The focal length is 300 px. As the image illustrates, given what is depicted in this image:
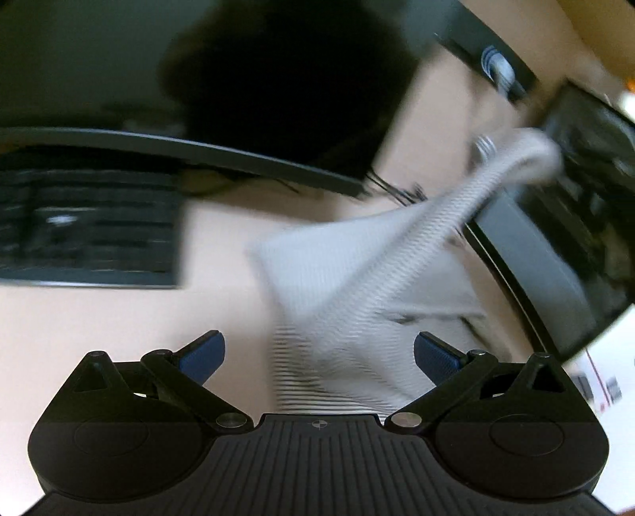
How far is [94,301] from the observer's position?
195mm

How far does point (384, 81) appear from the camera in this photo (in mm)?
214

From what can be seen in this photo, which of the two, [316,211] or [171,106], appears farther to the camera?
[316,211]

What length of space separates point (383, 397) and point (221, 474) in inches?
8.71

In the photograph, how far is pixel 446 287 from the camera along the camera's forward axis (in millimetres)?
353

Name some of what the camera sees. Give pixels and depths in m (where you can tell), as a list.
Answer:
- dark monitor [587,206]
- light wooden desk [99,326]: 0.184 m
- black keyboard [87,226]: 0.203 m

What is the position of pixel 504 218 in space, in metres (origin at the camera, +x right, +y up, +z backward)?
(0.349, 0.084, -0.483)

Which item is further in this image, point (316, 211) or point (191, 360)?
point (316, 211)

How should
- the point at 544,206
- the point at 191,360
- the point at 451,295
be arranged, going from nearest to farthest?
the point at 191,360 → the point at 451,295 → the point at 544,206

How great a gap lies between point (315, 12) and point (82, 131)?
0.214m

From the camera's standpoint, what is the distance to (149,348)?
194mm

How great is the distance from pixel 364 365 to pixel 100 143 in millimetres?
306

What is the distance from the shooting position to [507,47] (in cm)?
33.2

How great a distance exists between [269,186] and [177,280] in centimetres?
22.1

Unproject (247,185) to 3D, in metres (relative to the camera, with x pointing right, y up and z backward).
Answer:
(-0.102, 0.107, -0.391)

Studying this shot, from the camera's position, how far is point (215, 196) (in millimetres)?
348

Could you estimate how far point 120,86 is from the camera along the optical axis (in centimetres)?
16.3

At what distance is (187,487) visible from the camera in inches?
1.47
